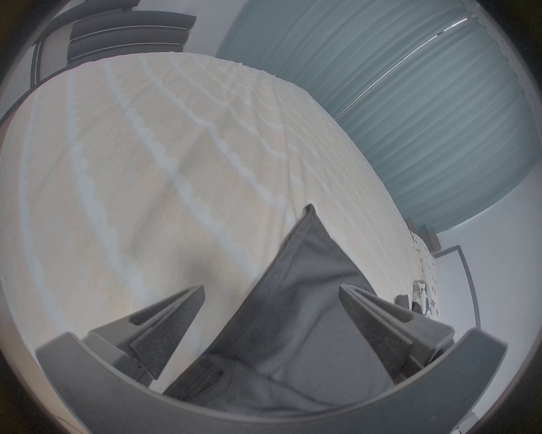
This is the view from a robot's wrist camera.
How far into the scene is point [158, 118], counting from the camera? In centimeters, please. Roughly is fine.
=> 13 cm
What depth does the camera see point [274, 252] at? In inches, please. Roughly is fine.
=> 6 in
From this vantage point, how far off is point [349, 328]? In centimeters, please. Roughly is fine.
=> 16 cm
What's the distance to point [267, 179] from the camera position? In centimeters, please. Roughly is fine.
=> 19 cm
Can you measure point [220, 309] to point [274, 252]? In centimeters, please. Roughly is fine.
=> 8 cm
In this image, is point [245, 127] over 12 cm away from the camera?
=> yes
